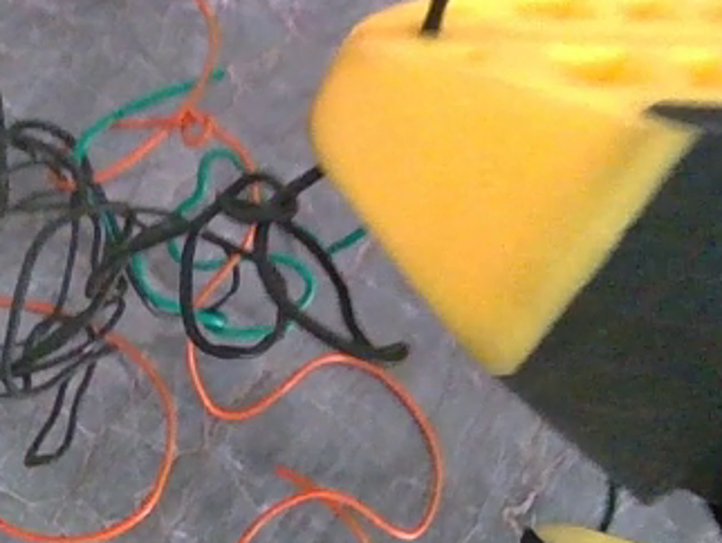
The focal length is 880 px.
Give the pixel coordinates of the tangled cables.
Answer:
(84,268)

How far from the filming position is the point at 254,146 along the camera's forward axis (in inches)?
10.84

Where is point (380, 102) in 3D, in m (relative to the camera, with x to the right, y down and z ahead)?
(0.002, -0.019, 0.101)

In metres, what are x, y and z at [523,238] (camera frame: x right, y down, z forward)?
(0.017, -0.004, 0.097)

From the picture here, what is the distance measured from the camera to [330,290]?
0.895 ft

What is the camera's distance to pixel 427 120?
99 mm

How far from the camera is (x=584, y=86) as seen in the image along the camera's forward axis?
0.315ft

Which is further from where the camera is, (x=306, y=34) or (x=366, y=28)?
(x=306, y=34)

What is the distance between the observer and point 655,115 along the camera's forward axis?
91 millimetres

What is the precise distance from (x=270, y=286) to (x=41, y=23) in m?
0.105

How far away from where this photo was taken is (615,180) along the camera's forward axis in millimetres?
91

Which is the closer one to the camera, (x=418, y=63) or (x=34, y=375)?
(x=418, y=63)

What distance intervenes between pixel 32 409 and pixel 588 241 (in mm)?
170

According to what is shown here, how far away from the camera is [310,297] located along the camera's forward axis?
0.268m

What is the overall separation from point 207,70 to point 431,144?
0.191 m

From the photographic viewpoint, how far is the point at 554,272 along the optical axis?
9.7cm

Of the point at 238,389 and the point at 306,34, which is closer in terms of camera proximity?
the point at 238,389

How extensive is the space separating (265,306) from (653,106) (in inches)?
6.93
